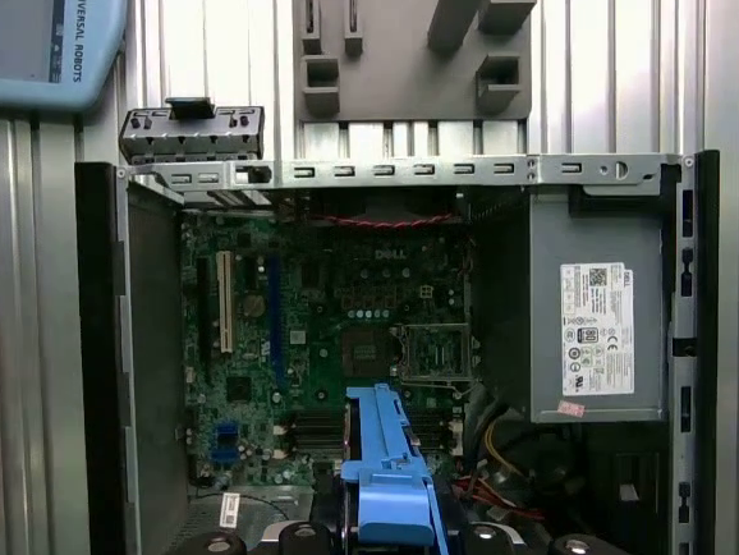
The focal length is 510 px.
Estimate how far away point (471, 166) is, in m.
0.278
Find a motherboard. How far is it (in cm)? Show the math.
Location: (301, 313)
Endpoints: (185, 350), (477, 343)
Span in the image = √((477 − 185)² + (350 − 343)²) = 292 px
Actual span ≈ 25.0 cm
Depth = focal length × actual span / span in the image = 510 × 25.0 / 292 = 43.7 cm
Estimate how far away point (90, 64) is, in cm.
41.4
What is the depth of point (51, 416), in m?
0.464
